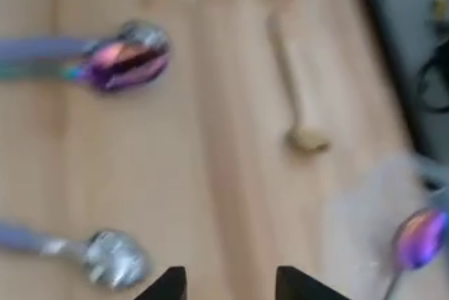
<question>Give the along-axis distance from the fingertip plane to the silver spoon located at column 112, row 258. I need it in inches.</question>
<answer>6.2 in more.</answer>
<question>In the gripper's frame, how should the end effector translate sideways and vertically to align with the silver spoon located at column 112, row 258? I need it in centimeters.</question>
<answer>It's 6.5 cm to the left and 7.4 cm down.</answer>
